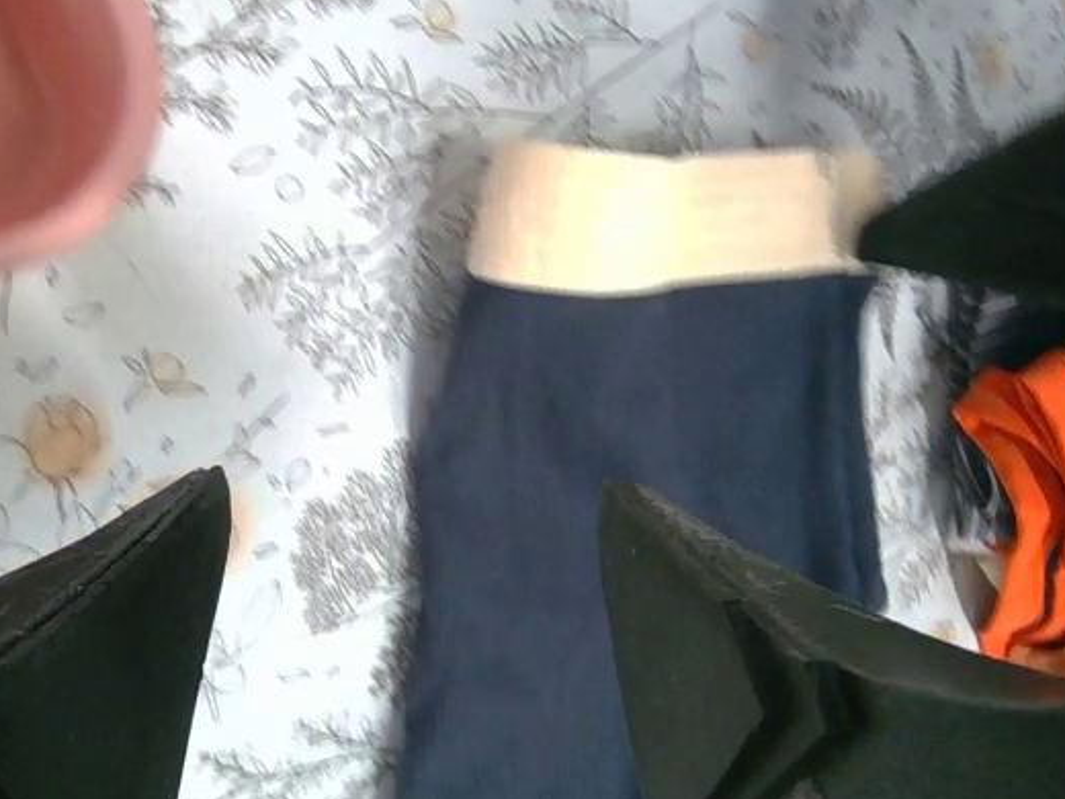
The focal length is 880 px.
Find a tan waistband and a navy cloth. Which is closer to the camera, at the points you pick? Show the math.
Tan waistband: pixel (605, 222), depth ~ 22.7 cm
Navy cloth: pixel (685, 394), depth ~ 26.7 cm
Compare the depths: 22.7 < 26.7
Answer: tan waistband
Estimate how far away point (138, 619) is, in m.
0.103
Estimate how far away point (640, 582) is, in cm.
12.4
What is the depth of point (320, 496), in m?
0.240
